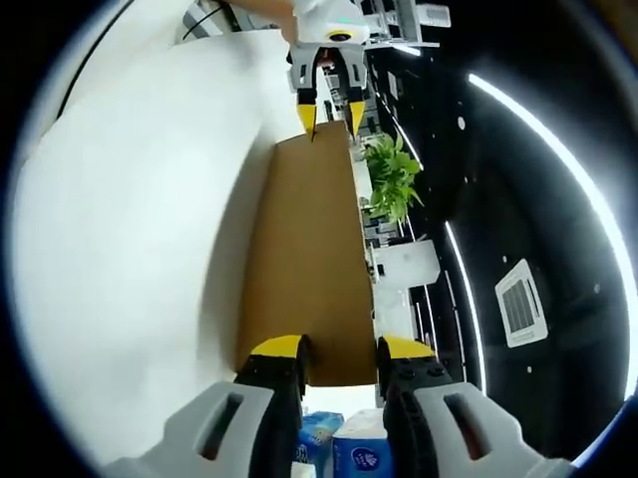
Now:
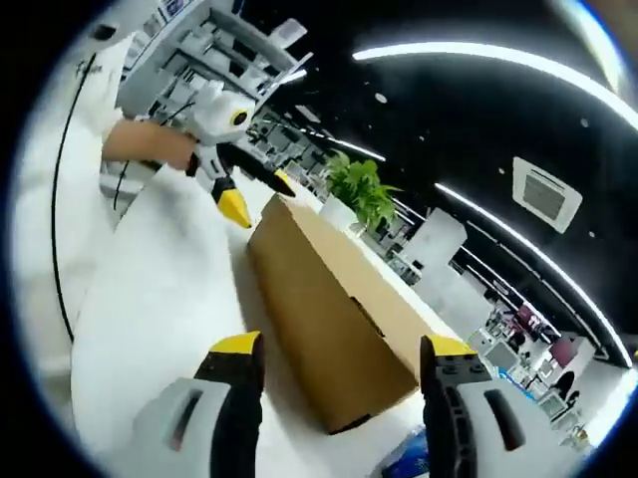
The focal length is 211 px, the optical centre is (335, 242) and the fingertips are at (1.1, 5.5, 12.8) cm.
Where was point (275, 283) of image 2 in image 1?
[279, 197]
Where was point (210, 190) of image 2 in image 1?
[296, 91]
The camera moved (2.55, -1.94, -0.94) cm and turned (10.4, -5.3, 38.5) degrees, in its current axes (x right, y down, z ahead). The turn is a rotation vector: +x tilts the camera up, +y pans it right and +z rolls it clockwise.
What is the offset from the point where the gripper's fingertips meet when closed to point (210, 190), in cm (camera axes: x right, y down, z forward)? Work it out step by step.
Same point in image 1: (296, 91)
Lens distortion: too large to triangulate
Estimated depth ~ 20.3 cm
Right of the camera ~ -14.1 cm
Down from the camera ~ -5.9 cm
Offset = (right, down, depth) - fingertips = (-14.1, -5.9, 20.3) - (1.1, 5.5, 12.8) = (-15.2, -11.4, 7.5) cm
Would the fingertips close on that exact spot? no
